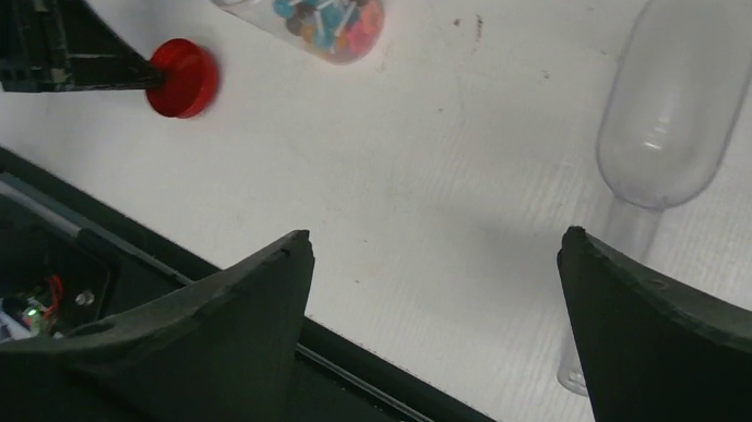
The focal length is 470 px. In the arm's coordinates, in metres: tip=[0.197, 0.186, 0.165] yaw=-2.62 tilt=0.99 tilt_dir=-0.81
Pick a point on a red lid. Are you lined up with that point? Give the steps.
Red lid: at (180, 59)
Going straight down, the gripper lands at: (523, 226)
Offset right in the image ≈ -0.283 m
Offset up in the image ≈ 0.136 m
Image right, in the arm's axes = (cos(yaw), sin(yaw)) = (cos(-2.62), sin(-2.62)) = (-0.867, -0.498)
Image up, in the arm's axes = (-sin(yaw), cos(yaw)) = (0.498, -0.867)
Move = offset right × image right + offset up × image up = -0.283 × (-0.867, -0.498) + 0.136 × (0.498, -0.867) = (0.313, 0.023) m
Target = tip + move = (0.197, 0.186) + (0.313, 0.023) = (0.510, 0.209) m
Length of the move = √(0.313² + 0.023²) = 0.314 m
Lined up (within 0.02 m)? 0.314 ≥ 0.02, so no
